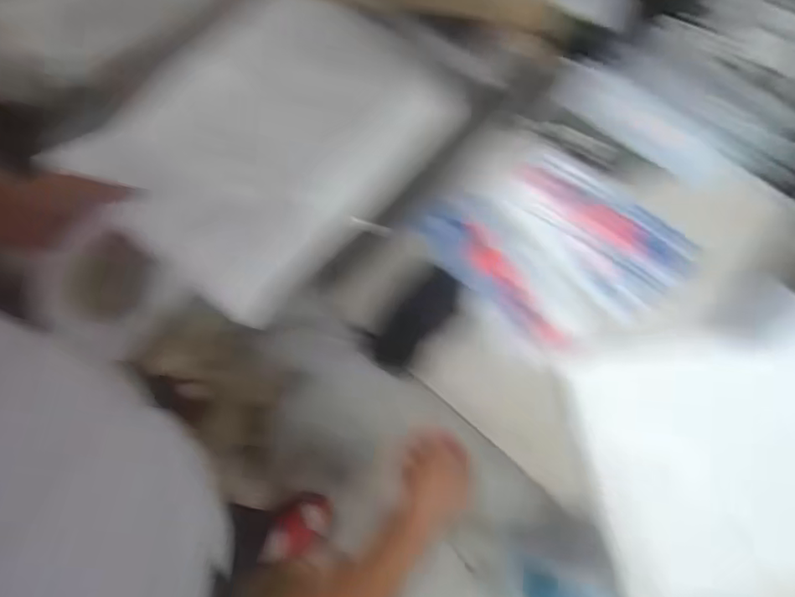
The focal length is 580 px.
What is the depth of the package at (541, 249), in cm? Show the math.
Edge pixels: (472, 191), (634, 320)
True span ≈ 28.3 cm
Span in the image = sqrt((634 - 472)^2 + (320 - 191)^2) = 207 px
Depth = focal length * true span / span in the image = 580 * 28.3 / 207 = 79.3 cm
